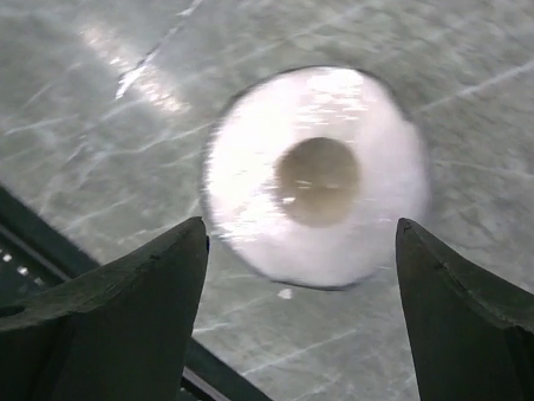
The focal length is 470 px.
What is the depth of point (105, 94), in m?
0.30
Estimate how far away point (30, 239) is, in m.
0.32
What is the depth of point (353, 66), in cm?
29.2
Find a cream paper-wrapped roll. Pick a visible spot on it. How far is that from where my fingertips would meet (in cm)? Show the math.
Where the fingertips would meet: at (299, 230), depth ≈ 14.9 cm
Cream paper-wrapped roll: at (316, 162), depth ≈ 19.3 cm
Forward = object depth − fingertip depth = 19.3 − 14.9 = 4.4 cm
Right of the fingertips ≈ 0.5 cm
Down from the fingertips ≈ -2.3 cm
Straight-line distance = √(forward² + right² + down²) = √(4.4² + 0.5² + (-2.3)²) = 5.0 cm
